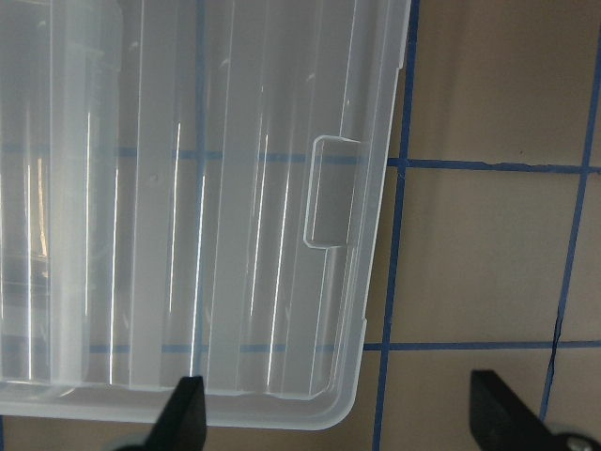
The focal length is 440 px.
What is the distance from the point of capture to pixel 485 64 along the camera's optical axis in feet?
1.677

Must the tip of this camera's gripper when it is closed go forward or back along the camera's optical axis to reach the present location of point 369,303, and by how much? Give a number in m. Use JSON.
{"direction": "forward", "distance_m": 0.396}

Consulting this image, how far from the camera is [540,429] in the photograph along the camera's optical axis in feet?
0.365

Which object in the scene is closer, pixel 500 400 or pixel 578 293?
pixel 500 400

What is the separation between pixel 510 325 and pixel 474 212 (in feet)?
0.546

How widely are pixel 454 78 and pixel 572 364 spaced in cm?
42.6

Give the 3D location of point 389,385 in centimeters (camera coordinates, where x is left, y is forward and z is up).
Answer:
(-11.5, 58.2, -21.3)

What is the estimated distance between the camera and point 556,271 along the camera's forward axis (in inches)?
22.63

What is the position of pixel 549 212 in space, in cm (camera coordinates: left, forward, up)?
(-31.6, 55.7, 1.6)

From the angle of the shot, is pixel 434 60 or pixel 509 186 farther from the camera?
pixel 509 186

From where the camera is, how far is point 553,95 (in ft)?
1.730

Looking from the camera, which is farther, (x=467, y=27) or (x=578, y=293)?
(x=578, y=293)

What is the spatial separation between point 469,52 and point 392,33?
0.241 metres

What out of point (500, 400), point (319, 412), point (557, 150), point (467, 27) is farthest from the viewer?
point (557, 150)

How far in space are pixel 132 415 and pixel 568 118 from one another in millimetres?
576

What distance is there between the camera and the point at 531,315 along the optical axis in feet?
1.915

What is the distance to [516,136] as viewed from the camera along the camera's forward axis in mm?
533

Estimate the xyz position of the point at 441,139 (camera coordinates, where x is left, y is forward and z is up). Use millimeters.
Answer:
(-167, 523, 103)

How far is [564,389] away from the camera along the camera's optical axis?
0.613m

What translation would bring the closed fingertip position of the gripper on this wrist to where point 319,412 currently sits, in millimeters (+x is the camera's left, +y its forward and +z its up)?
(-3, 207, -100)

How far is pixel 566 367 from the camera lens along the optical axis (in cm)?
60.6

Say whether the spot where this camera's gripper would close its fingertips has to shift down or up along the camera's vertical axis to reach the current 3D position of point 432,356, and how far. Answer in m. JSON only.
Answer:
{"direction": "down", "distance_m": 0.116}

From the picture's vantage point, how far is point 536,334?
59.0cm

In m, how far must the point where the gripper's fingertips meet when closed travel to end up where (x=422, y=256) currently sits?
0.415

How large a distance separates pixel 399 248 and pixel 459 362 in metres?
0.184

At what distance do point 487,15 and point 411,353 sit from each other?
0.423 metres

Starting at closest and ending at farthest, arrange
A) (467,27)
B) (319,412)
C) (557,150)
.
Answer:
1. (319,412)
2. (467,27)
3. (557,150)
